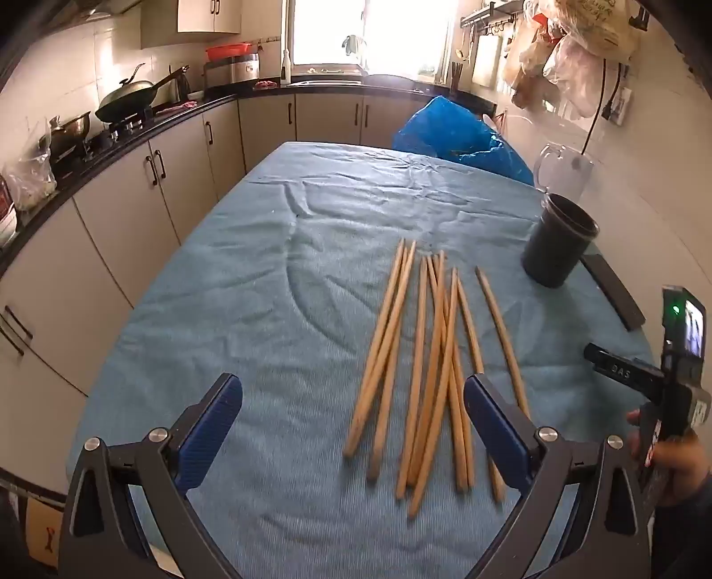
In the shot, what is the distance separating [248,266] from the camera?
0.891 feet

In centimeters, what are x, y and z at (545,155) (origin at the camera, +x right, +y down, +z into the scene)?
(39.5, -29.1, 40.0)

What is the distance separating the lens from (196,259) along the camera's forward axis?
27.2 cm

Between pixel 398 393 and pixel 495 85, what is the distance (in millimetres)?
1651

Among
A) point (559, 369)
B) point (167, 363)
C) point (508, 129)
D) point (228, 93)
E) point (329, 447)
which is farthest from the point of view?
point (228, 93)

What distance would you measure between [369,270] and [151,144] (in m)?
1.032

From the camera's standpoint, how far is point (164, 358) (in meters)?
0.190

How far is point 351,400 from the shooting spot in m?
0.189

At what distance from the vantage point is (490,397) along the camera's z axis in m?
0.087

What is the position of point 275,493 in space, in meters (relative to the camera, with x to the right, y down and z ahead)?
(-0.050, 0.125, 0.136)

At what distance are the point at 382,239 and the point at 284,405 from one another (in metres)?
0.218

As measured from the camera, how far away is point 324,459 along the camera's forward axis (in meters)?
0.157

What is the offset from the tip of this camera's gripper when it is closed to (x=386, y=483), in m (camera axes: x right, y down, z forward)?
(0.022, 0.087, 0.017)

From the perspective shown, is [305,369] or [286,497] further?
[305,369]

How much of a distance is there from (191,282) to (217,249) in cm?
5.6

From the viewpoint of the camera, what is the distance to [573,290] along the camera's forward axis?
294 millimetres

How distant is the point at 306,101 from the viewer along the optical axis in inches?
46.84

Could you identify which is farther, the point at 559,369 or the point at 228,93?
the point at 228,93

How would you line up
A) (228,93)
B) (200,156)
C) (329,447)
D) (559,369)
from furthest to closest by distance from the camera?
(228,93) → (200,156) → (559,369) → (329,447)

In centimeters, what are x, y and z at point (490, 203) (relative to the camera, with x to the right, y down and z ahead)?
(24.4, -16.8, 42.2)

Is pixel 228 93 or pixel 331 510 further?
pixel 228 93

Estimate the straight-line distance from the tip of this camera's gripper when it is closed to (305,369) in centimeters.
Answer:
8.3

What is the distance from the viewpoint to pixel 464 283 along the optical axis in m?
0.280

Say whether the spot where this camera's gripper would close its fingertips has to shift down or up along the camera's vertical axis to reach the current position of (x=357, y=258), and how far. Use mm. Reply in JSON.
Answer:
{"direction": "up", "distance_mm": 77}

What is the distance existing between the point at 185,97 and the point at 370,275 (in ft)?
5.828

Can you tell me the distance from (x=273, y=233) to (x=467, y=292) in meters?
0.233

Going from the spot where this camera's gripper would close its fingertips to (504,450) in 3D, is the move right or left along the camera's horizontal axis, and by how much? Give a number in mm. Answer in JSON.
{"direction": "right", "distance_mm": 50}
